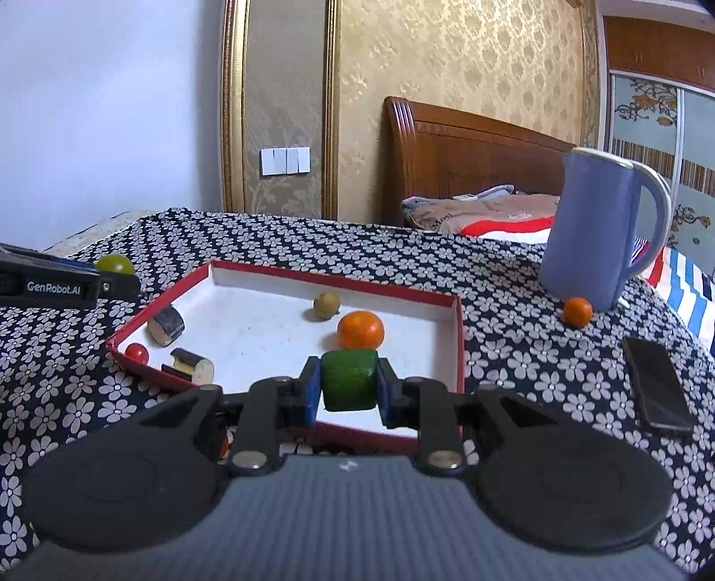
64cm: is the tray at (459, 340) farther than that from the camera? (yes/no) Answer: no
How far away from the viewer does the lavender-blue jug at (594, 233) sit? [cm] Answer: Maybe 38.3cm.
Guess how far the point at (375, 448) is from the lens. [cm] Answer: I'd say 21.2cm.
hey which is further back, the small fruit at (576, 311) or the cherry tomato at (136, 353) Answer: the small fruit
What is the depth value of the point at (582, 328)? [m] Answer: Depth: 0.361m.
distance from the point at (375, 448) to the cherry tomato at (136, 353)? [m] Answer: 0.236m or so.
